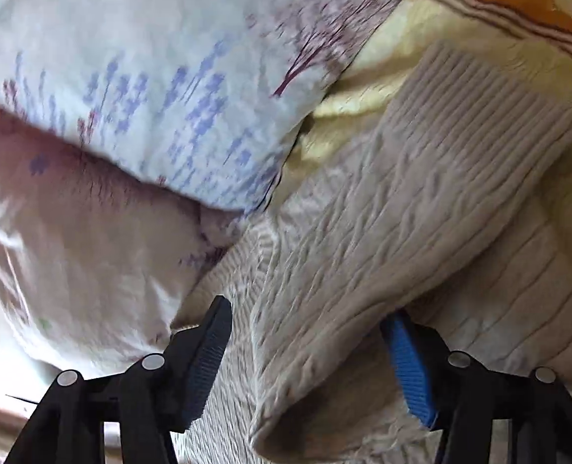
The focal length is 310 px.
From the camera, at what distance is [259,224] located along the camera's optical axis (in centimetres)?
28.7

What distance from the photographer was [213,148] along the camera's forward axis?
0.798 feet

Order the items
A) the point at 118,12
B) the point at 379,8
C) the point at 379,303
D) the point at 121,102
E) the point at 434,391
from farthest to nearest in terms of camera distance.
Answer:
1. the point at 121,102
2. the point at 379,8
3. the point at 118,12
4. the point at 379,303
5. the point at 434,391

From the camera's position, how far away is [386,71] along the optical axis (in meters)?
0.187

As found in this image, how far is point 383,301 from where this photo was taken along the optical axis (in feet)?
0.340

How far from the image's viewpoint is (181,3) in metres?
0.143

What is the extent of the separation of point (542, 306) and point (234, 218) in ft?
0.931

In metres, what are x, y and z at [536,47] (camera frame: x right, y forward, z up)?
(0.122, 0.094, 0.091)

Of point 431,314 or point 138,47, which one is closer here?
point 431,314

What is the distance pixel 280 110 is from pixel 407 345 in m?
0.193

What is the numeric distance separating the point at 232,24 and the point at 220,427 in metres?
0.361

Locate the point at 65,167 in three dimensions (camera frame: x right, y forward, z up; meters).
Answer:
(-0.249, 0.280, 0.069)

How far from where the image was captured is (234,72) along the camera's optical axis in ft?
0.622

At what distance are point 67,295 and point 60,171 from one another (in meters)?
0.146

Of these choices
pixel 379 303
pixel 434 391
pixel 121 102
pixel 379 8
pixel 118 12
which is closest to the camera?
pixel 434 391

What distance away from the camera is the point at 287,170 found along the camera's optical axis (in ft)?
0.900

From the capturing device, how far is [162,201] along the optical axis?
333 mm

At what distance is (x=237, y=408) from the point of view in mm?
261

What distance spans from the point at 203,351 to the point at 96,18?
211 mm

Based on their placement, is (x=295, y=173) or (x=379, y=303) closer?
(x=379, y=303)

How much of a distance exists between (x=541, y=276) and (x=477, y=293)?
0.026 meters

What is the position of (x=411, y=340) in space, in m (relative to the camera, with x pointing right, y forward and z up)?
(0.037, 0.085, -0.033)

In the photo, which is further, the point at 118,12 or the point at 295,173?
the point at 295,173
